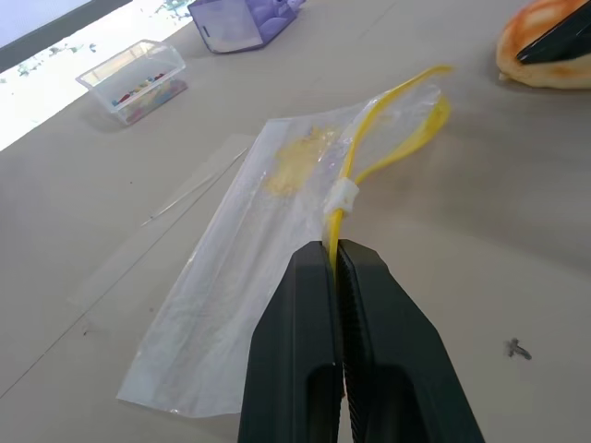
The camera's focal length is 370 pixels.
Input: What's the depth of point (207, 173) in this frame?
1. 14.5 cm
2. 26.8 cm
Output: 2
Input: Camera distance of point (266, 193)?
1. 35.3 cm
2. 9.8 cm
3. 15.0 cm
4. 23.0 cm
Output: 4
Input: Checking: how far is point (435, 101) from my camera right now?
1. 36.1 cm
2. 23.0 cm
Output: 2
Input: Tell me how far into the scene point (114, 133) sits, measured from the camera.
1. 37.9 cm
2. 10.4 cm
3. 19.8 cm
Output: 1
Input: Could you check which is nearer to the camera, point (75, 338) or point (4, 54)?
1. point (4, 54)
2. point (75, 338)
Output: 2
